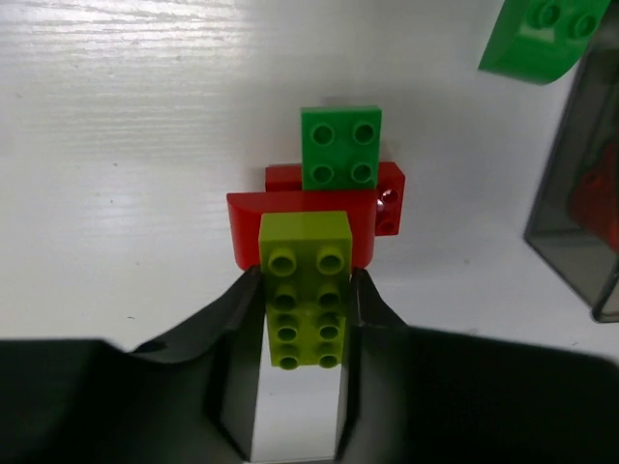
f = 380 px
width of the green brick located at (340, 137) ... 3.0 cm.
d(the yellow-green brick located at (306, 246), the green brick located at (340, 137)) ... 4.8 cm.
